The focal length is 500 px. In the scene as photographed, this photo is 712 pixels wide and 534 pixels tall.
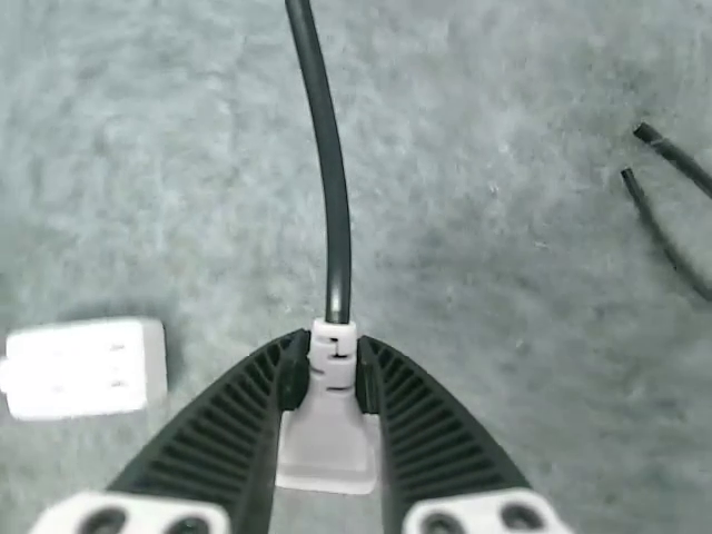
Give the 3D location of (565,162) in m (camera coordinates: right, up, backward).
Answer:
(0.076, 0.040, -0.191)

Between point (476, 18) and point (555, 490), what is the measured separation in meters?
0.180

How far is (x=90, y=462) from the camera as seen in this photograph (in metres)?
0.186

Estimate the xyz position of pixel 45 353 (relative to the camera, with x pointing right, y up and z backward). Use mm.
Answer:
(-111, -30, -175)

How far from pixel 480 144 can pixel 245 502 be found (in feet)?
0.508

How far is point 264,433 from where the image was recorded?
3.74 inches

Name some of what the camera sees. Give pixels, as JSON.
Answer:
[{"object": "two-prong plug", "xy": [325, 435]}]

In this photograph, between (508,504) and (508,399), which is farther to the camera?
(508,399)

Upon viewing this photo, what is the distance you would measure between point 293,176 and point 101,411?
107mm

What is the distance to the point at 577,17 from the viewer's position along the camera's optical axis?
197 mm

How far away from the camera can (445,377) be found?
0.185m

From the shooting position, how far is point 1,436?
0.189m

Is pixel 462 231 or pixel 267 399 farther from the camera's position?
pixel 462 231

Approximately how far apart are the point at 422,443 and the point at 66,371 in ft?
0.454

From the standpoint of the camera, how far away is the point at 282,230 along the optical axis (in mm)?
192

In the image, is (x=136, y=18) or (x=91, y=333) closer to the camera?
(x=91, y=333)

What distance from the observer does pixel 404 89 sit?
19.6 centimetres

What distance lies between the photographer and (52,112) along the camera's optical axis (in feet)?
0.653
